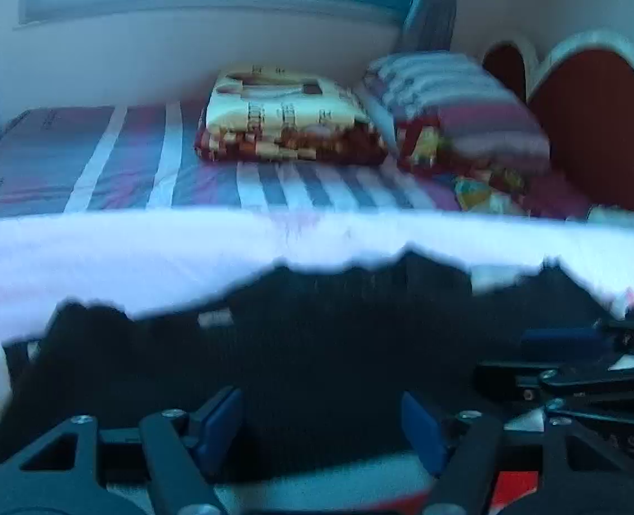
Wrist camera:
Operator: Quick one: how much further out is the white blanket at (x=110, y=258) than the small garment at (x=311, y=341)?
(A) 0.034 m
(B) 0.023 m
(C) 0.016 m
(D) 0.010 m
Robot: A
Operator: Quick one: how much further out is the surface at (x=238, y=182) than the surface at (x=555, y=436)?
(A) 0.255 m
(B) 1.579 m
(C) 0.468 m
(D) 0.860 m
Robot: D
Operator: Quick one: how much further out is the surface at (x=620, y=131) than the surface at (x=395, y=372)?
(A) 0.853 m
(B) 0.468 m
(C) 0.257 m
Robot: A
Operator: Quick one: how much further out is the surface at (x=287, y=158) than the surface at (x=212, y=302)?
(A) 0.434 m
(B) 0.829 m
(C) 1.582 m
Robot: B
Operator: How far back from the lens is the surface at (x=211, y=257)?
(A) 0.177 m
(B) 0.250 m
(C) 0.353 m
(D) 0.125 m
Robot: B
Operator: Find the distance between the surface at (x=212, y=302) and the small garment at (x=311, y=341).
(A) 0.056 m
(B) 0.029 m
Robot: A
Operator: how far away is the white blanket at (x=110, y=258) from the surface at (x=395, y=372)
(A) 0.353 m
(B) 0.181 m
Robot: B
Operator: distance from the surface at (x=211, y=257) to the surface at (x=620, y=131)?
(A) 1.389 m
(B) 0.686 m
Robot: A
